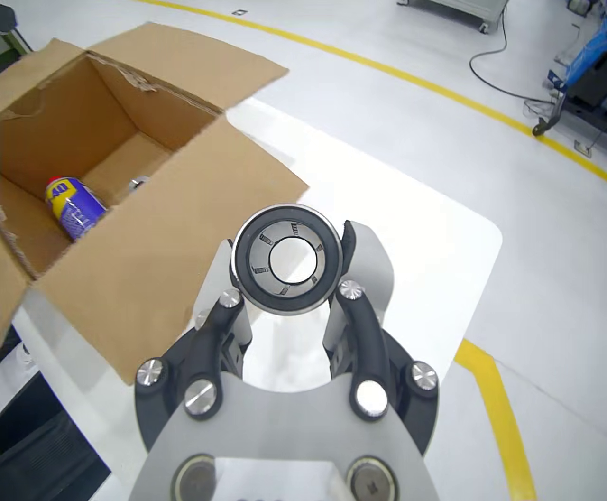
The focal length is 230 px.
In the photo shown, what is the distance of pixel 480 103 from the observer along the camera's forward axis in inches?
54.98

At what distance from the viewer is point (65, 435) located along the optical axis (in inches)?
20.14

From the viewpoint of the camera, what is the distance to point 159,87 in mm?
269

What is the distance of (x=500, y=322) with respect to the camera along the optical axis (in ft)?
2.80

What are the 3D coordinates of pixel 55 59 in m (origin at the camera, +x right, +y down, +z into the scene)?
(-0.369, -0.287, 0.311)

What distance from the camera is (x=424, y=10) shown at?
196.0 centimetres

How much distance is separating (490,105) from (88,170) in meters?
2.12

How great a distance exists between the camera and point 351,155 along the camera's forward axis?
1.356 ft

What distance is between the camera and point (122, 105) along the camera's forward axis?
39.1 centimetres

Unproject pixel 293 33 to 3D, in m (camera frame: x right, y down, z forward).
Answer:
(0.003, -1.745, 1.790)

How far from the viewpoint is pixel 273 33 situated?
1.79m

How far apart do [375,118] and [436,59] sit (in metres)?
0.93

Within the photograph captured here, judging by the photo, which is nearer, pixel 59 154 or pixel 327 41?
pixel 59 154

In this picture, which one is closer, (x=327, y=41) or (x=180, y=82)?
(x=180, y=82)

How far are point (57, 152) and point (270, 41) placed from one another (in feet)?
6.64

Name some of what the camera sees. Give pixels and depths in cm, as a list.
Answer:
- can (73, 206): 30.8 cm
- box (142, 227): 19.6 cm

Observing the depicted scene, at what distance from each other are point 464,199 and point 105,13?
3701 millimetres

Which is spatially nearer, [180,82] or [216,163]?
[216,163]
